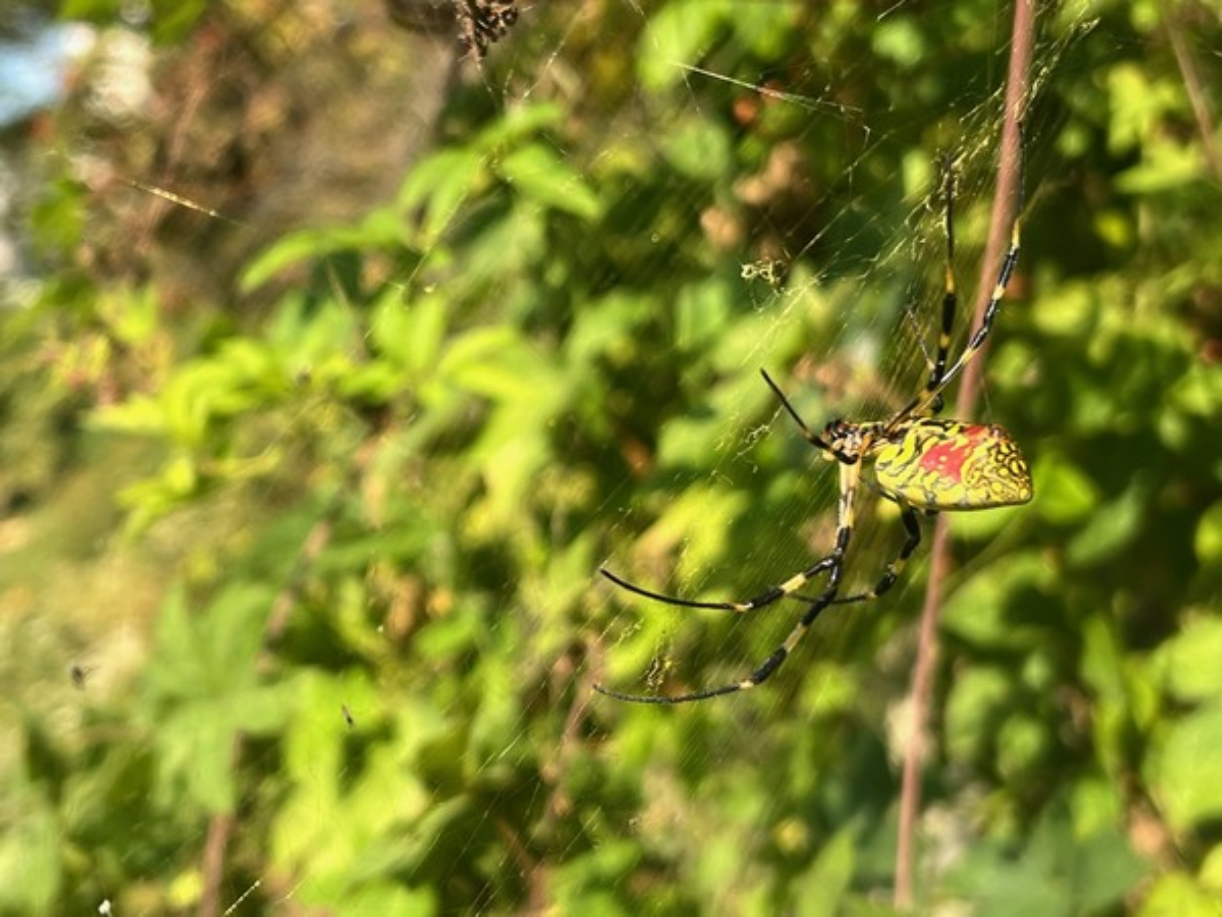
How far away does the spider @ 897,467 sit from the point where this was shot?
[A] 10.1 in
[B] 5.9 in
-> [A] 10.1 in
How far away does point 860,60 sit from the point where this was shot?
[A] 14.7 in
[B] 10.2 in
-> [B] 10.2 in
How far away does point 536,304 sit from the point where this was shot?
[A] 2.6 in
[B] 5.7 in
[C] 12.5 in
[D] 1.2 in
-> [C] 12.5 in
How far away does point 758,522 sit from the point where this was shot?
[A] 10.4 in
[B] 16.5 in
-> [A] 10.4 in
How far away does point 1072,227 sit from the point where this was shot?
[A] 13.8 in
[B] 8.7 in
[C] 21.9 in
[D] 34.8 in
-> [A] 13.8 in
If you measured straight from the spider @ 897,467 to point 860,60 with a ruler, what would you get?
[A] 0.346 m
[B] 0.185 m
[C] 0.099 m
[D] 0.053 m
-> [D] 0.053 m
